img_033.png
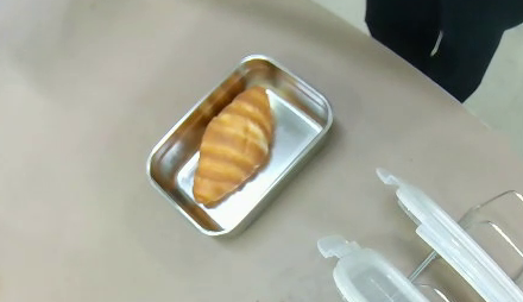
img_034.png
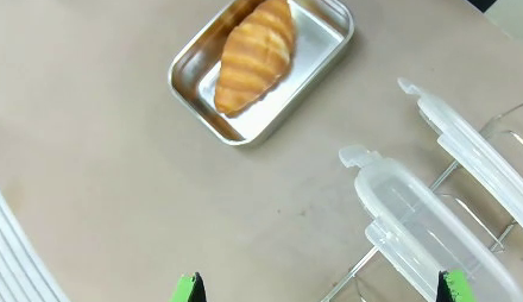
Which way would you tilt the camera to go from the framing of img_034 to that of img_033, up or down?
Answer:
up
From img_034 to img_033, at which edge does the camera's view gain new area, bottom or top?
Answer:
top
